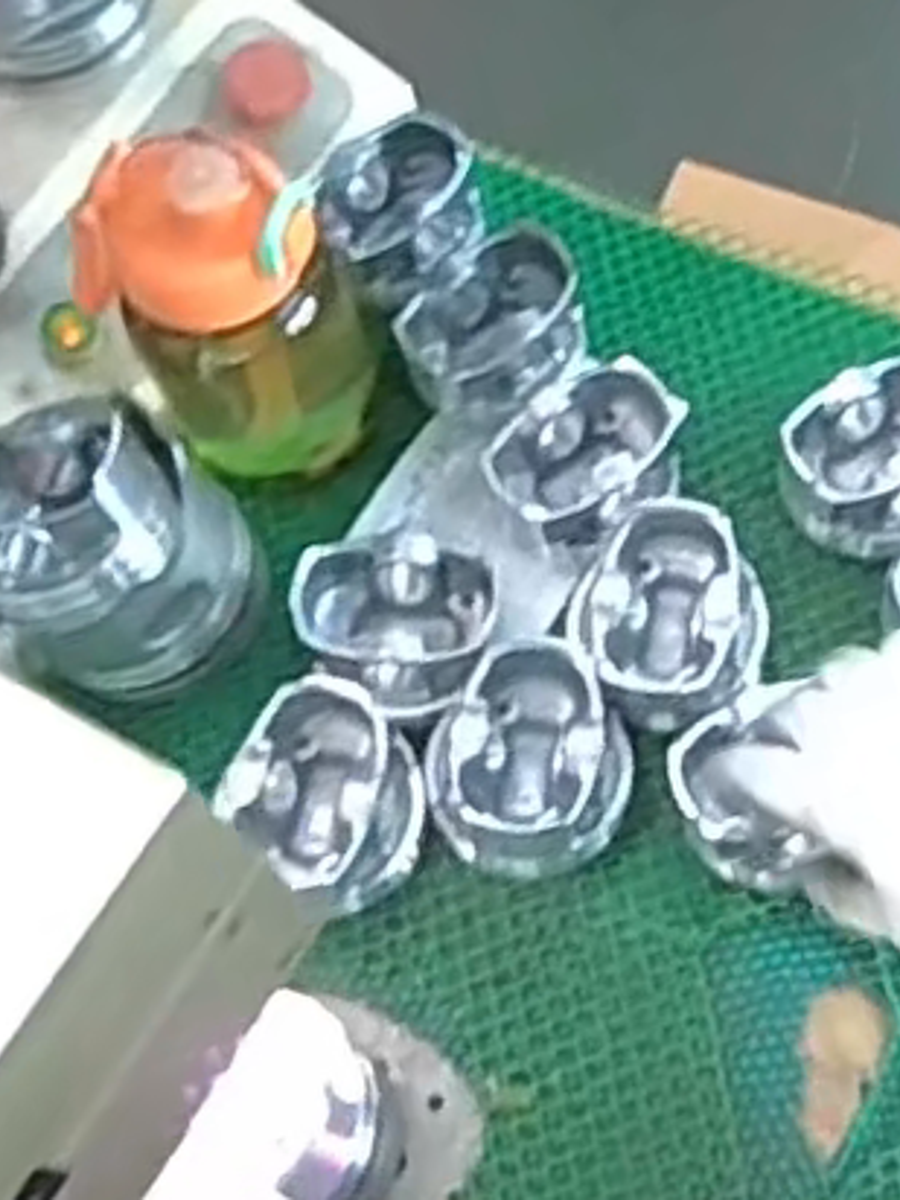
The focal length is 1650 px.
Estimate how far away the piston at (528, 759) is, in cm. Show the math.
Opposite edges: (529, 637), (529, 880)
Real size ≈ 9.6 cm
Size in pixels = 880 - 637 = 243 px
Distance from the camera = focal length · real size / size in pixels = 1650 · 9.6 / 243 = 65.2 cm
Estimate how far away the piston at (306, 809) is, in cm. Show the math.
Opposite edges: (257, 717), (414, 871)
Real size ≈ 8.6 cm
Size in pixels = √((414 - 257)² + (871 - 717)²) = 220 px
Distance from the camera = focal length · real size / size in pixels = 1650 · 8.6 / 220 = 64.5 cm
